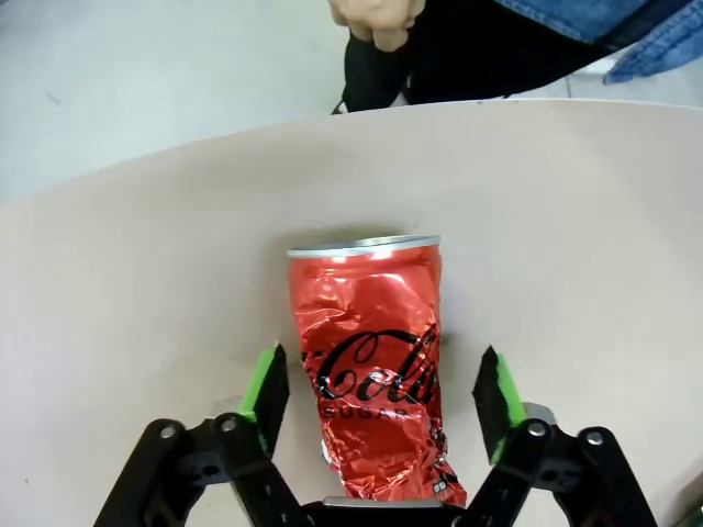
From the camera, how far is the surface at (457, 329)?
16.1 centimeters.
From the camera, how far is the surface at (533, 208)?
15.6 centimeters.
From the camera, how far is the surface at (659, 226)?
16.4 centimeters.
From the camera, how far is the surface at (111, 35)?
80.7 centimeters.
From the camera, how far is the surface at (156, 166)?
13.7 centimeters.
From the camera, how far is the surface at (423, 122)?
14.5 centimeters.
